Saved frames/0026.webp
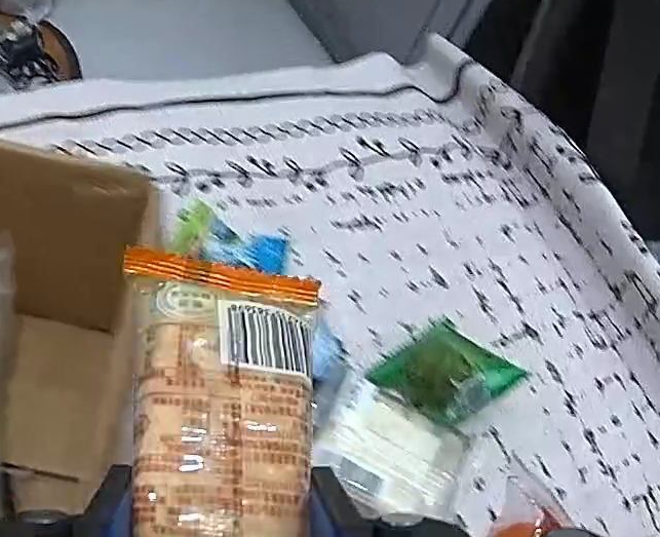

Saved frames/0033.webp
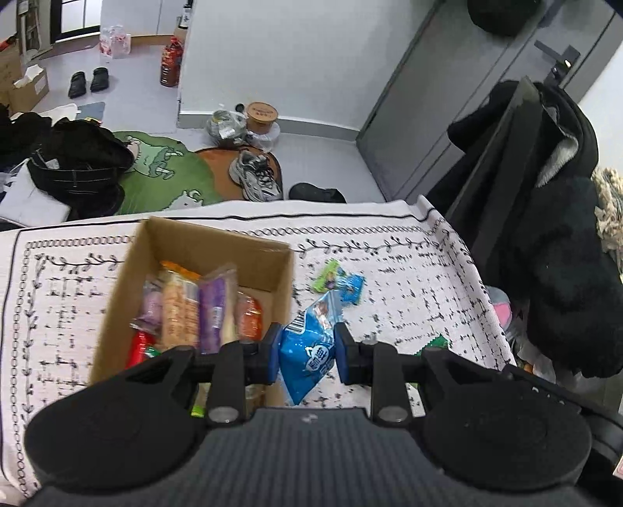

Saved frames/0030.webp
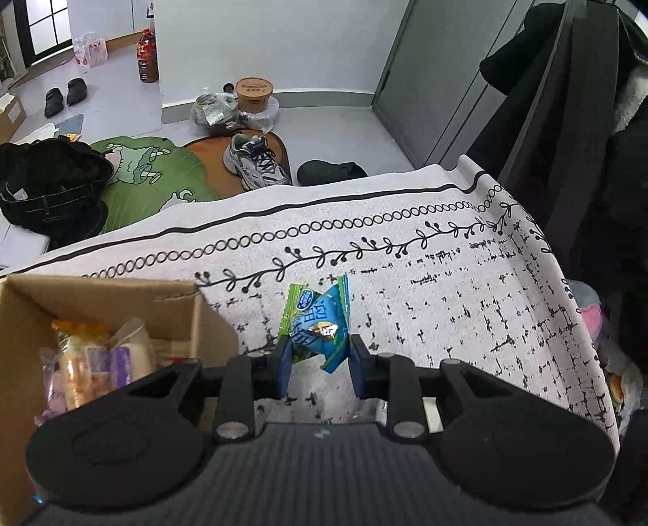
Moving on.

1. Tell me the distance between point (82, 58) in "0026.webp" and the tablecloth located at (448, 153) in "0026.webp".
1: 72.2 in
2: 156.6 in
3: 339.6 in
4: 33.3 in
4
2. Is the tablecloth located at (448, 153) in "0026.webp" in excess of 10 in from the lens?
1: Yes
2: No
1
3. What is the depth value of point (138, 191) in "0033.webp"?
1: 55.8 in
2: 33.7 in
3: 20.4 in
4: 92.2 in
2
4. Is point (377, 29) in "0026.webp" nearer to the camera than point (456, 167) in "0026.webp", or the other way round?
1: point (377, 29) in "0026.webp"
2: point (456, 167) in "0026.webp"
2
